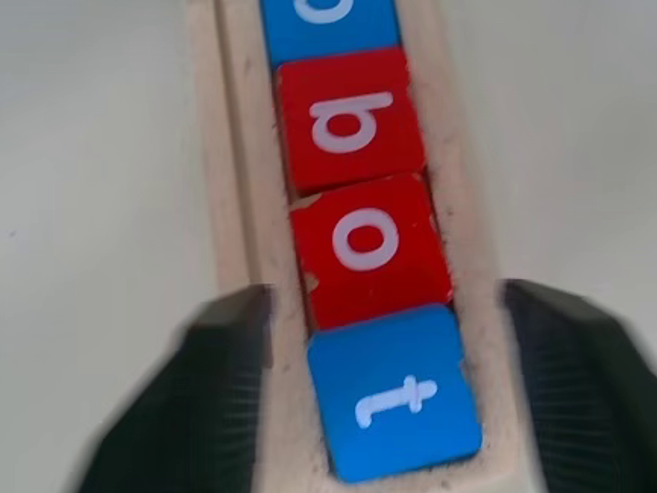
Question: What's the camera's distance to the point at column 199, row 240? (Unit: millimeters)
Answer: About 144 millimeters from the camera.

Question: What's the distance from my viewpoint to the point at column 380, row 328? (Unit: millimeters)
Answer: 126 millimeters from the camera.

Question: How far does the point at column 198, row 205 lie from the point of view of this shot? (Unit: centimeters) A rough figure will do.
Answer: Around 15 centimeters.

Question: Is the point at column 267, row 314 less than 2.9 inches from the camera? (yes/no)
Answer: no

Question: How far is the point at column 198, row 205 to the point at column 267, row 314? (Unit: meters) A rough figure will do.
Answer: That's roughly 0.06 meters.

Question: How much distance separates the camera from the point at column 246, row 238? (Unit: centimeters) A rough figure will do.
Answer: About 14 centimeters.

